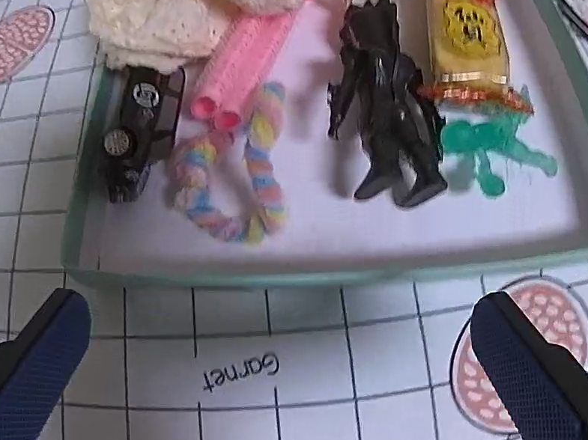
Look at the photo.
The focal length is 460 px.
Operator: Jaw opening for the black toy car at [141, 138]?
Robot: 2.7 cm
